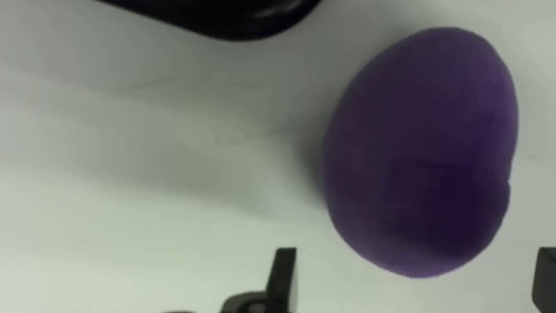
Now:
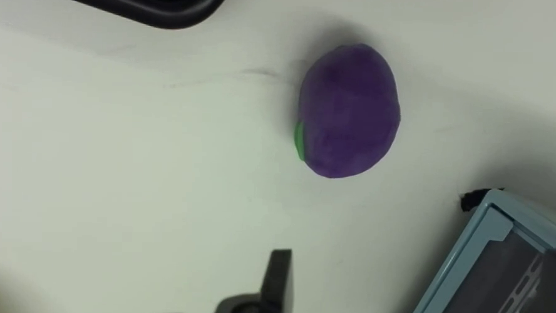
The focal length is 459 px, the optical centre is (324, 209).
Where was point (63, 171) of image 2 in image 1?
[58, 282]
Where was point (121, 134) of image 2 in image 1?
[151, 219]
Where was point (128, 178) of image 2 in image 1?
[160, 286]
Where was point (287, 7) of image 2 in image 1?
[410, 11]
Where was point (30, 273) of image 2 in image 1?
out of view
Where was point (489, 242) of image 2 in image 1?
out of view
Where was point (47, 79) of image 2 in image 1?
[34, 135]
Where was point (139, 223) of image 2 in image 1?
out of view
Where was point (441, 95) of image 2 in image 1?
out of view
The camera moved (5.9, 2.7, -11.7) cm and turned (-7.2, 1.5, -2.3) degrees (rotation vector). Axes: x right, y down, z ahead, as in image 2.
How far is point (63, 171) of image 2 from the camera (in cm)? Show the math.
Match in image 1: (58, 282)
Lens distortion: small
With the camera's turn undone = (58, 282) rotated by (7.2, -1.5, 2.3) degrees = (43, 213)
Disparity in y = 213 - 171 = 42 px
Pixels from centre = 213 - 209 = 4 px
Depth = (focal length * move down - pixels from centre * move ahead) / disparity = (459 * 2.7 - 4 * (-11.7)) / 42 = (1239.3 - (-46.8)) / 42 = 1286.1 / 42 = 30.6 cm
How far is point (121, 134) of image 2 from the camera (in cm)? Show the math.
Match in image 1: (151, 219)
Lens distortion: small
With the camera's turn undone = (151, 219) rotated by (7.2, -1.5, 2.3) degrees = (137, 154)
Disparity in y = 154 - 134 = 20 px
Pixels from centre = 154 - 209 = -55 px
Depth = (focal length * move down - pixels from centre * move ahead) / disparity = (459 * 2.7 - (-55) * (-11.7)) / 20 = (1239.3 - 643.5) / 20 = 595.8 / 20 = 29.8 cm
